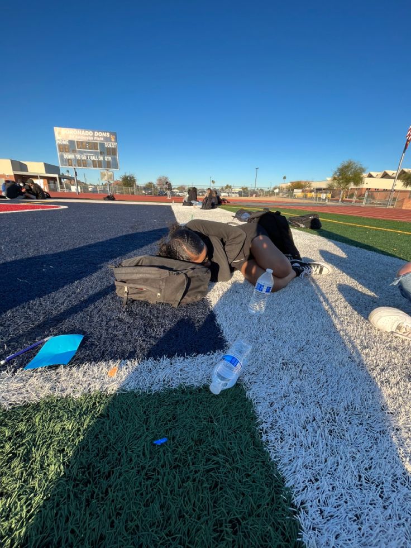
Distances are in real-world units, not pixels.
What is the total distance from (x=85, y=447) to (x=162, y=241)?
192 cm

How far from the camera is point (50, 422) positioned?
39.7 inches

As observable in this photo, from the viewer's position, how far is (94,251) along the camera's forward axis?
3.69 metres

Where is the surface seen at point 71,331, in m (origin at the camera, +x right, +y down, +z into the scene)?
(-1.01, 0.43, 1.64)

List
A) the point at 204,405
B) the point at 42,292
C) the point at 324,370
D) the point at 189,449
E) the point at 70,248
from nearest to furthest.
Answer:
1. the point at 189,449
2. the point at 204,405
3. the point at 324,370
4. the point at 42,292
5. the point at 70,248

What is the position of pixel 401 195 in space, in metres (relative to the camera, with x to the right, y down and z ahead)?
(17.59, -7.06, 19.53)

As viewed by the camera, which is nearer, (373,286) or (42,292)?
(42,292)

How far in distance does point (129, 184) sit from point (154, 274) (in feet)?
164

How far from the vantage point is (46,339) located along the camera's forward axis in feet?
5.01

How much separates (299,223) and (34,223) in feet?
25.6

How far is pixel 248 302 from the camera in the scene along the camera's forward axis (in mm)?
2199

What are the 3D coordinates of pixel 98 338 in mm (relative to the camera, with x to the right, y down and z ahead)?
(-774, 469, 1577)

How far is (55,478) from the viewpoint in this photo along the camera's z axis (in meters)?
0.81

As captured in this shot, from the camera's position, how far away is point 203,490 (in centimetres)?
80

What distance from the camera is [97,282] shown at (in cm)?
247

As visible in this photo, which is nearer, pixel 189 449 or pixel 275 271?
pixel 189 449

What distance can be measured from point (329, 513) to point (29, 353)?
174 centimetres

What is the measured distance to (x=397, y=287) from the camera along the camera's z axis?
2658 millimetres

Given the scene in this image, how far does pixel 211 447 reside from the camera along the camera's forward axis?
0.93 metres

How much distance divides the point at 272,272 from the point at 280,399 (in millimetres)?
1515

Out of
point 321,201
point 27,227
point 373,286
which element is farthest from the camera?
point 321,201

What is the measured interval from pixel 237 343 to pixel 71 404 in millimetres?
1024
